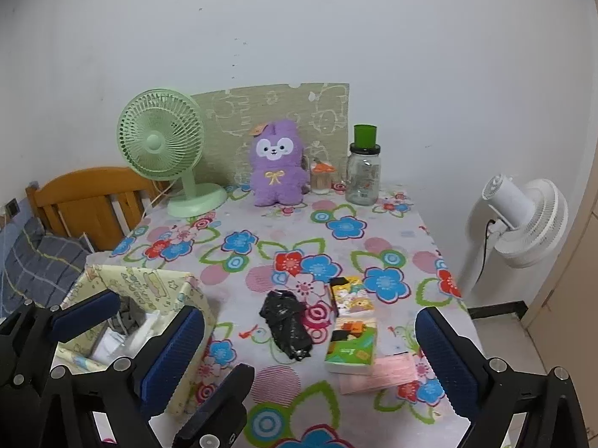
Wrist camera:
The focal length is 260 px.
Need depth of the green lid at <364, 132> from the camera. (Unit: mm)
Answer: 532 mm
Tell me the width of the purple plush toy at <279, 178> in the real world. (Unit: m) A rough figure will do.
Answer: 0.12 m
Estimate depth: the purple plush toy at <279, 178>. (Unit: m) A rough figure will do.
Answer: 0.60 m
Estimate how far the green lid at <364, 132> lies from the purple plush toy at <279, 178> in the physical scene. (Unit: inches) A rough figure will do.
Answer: 9 in
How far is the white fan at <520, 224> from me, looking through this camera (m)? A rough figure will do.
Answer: 0.56 m
